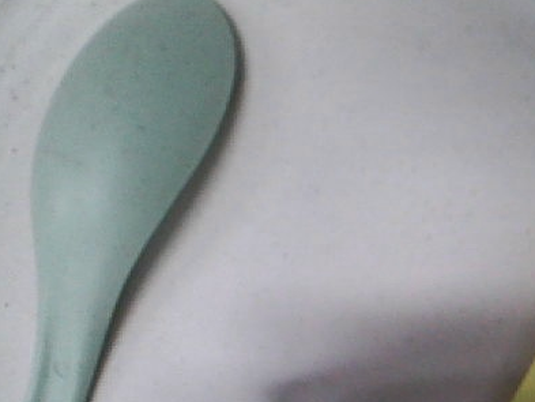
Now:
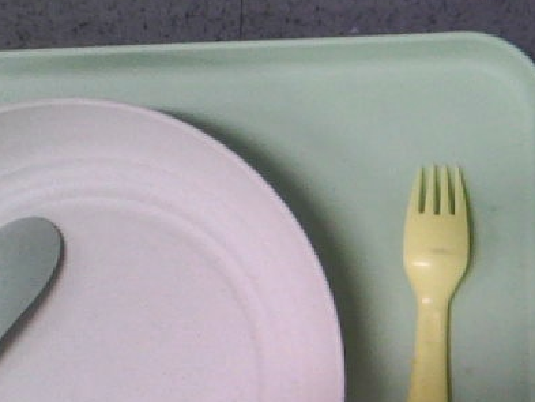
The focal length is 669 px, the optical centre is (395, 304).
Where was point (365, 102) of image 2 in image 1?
out of view
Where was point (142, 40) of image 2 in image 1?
out of view
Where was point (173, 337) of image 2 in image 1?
[476, 235]
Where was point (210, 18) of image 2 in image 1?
out of view
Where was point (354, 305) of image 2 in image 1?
out of view
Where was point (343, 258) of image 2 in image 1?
out of view
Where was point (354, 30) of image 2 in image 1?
out of view
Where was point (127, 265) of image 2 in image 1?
[371, 82]
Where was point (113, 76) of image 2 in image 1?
out of view
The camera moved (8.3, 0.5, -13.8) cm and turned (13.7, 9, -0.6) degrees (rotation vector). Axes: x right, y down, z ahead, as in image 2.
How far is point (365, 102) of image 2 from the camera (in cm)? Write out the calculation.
Match in image 1: out of view, so can't triangulate
Depth ~ 27.7 cm
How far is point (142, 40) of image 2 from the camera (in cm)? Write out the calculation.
Match in image 1: out of view, so can't triangulate
Depth ~ 29.3 cm
